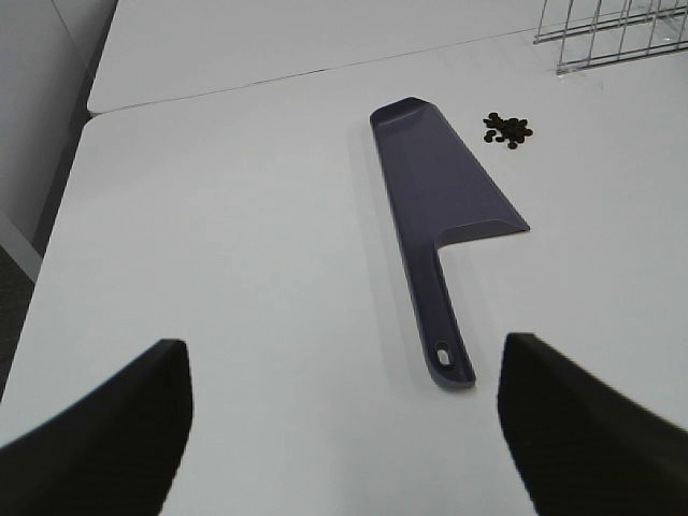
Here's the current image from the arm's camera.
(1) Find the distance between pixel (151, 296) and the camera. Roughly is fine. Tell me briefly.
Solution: It's 0.46 metres away.
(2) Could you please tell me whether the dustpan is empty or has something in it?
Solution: The dustpan is empty.
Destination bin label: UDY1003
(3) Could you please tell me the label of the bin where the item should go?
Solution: UDY1003
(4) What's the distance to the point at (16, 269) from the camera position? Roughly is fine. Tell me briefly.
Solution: About 0.62 metres.
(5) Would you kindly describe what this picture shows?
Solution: A dark dustpan lies on a white surface beside a small cluster of dark, bean-like pieces, with part of a wire rack or basket at the top right and two dark gripper fingertips at the bottom.
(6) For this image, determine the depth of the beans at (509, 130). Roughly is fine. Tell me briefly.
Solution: The camera is 0.55 metres from the beans at (509, 130).
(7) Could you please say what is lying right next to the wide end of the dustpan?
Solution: A small cluster of dark, bean-like pieces
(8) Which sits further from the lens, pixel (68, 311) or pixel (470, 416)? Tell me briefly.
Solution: Pixel (68, 311) is more distant.
